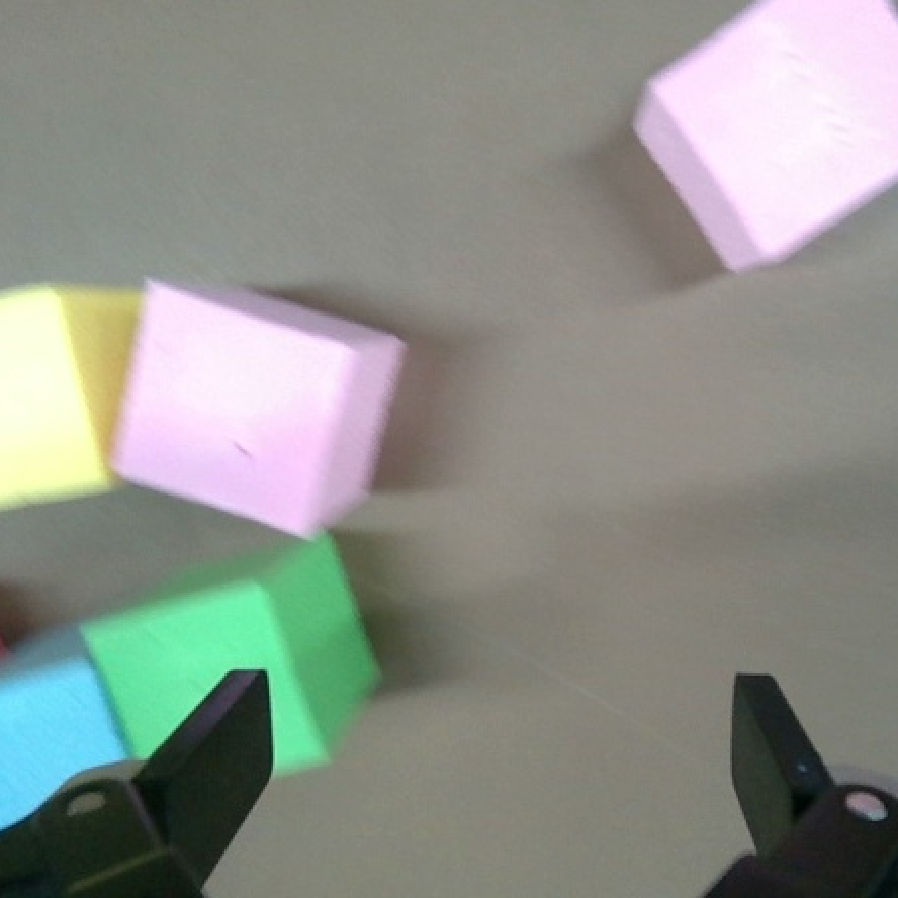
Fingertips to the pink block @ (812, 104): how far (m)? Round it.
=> ~0.17 m
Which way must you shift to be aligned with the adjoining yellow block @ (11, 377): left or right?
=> Left
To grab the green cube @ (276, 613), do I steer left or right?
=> Left
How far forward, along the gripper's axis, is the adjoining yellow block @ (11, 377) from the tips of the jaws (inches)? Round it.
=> ~3 in
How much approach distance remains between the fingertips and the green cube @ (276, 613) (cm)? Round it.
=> ~8 cm
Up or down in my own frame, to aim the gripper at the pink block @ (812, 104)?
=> Up
